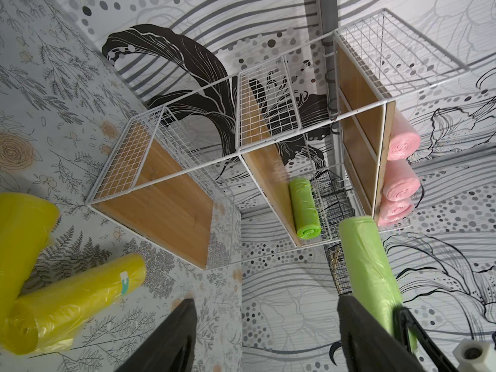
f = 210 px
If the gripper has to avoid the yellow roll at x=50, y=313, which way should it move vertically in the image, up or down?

up

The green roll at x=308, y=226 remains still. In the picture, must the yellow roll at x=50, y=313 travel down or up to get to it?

up

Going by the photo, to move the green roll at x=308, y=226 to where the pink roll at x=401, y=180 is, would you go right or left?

right

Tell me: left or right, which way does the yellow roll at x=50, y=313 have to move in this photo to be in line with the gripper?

right

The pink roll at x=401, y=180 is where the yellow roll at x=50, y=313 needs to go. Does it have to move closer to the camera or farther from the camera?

farther

